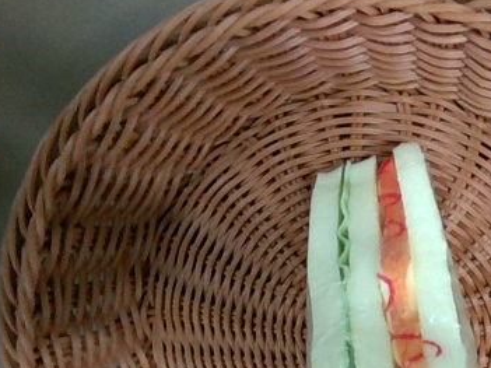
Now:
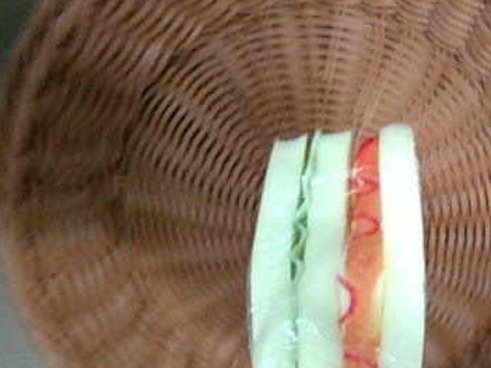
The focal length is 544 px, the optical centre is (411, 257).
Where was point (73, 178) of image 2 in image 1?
[96, 325]
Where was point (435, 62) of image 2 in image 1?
[472, 130]
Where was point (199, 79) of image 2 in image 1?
[217, 195]
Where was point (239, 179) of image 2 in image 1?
[274, 296]
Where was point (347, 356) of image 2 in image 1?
moved
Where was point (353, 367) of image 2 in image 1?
moved
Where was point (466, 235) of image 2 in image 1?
out of view
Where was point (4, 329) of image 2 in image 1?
out of view
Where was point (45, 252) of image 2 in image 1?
out of view
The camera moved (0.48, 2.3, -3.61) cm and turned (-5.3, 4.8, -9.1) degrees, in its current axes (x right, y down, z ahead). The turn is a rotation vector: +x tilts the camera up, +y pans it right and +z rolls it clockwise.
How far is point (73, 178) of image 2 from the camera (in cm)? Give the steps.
In image 1: (96, 325)
Lens distortion: small
With the camera's turn undone = (96, 325) rotated by (5.3, -4.8, 9.1) degrees = (30, 220)
Shift in x = 30 - 73 = -43 px
Pixels from centre = 30 - 411 = -381 px
Depth = (focal length * move right - pixels from centre * move ahead) / shift = (544 * 0.48 - (-381) * (-3.61)) / (-43) = (261.12 - 1375.41) / (-43) = -1114.29 / (-43) = 25.9 cm
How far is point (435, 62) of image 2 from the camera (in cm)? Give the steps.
In image 1: (472, 130)
Lens distortion: small
With the camera's turn undone = (472, 130) rotated by (5.3, -4.8, 9.1) degrees = (451, 85)
Shift in y = 85 - 62 = 23 px
Pixels from centre = 85 - 257 = -172 px
Depth = (focal length * move down - pixels from centre * move ahead) / shift = (544 * 2.3 - (-172) * (-3.61)) / 23 = (1251.2 - 620.92) / 23 = 630.28 / 23 = 27.4 cm
